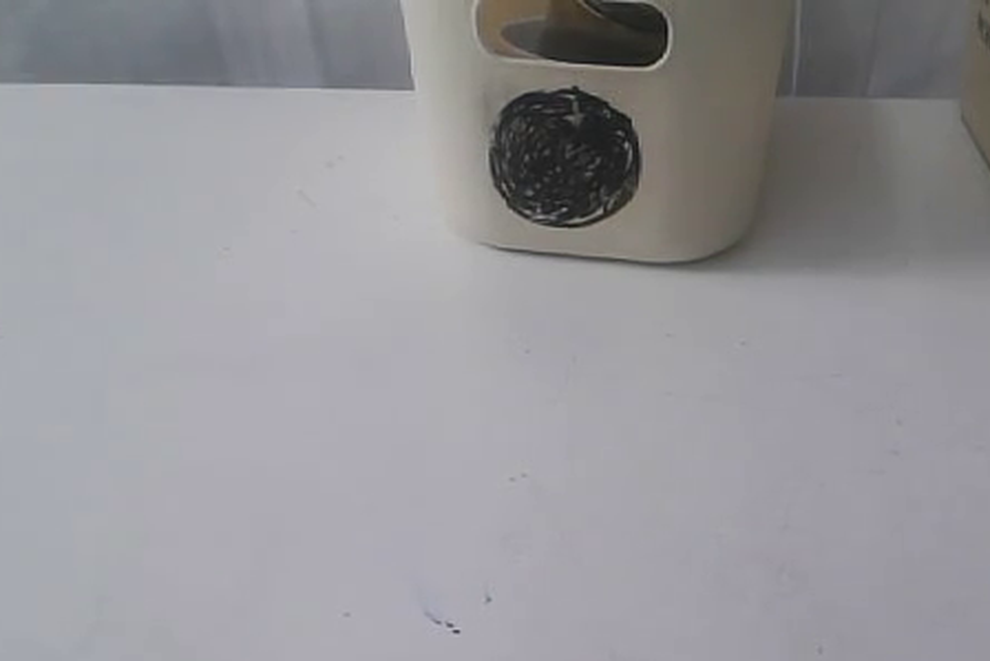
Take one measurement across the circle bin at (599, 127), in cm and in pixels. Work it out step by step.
True span ≈ 14.8 cm
Opposite edges: (429, 131), (767, 131)
Span in the image = 767 − 429 = 338 px
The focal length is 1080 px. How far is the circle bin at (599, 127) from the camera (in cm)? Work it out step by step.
Depth = focal length × true span / span in the image = 1080 × 14.8 / 338 = 47.3 cm
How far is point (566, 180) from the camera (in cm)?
47.1
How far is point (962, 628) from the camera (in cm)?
33.1
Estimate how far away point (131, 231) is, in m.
0.528
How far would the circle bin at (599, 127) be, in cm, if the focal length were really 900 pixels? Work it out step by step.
Depth = focal length × true span / span in the image = 900 × 14.8 / 338 = 39.4 cm
